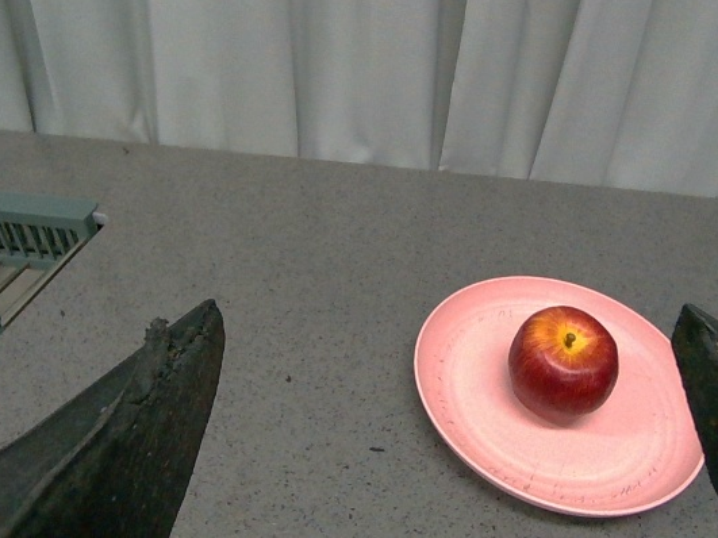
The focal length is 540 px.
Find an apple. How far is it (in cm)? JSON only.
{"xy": [564, 368], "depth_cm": 37.7}
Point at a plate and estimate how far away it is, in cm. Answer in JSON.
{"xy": [630, 456], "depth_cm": 39.2}
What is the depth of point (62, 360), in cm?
44.7
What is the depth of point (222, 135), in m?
0.764
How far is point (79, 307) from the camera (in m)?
0.499
